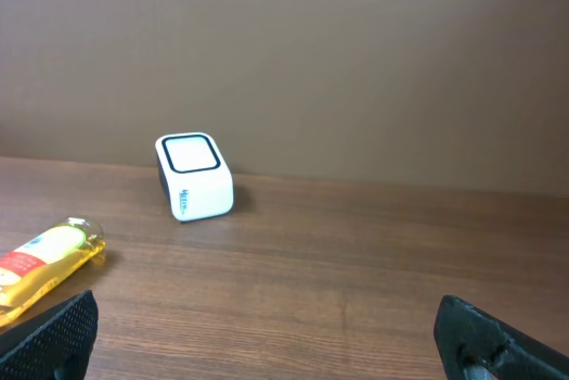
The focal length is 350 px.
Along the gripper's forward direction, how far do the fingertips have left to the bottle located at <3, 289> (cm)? ~16.2 cm
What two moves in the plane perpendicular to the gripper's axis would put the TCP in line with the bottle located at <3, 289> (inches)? left: 9.0 in / down: 5.4 in
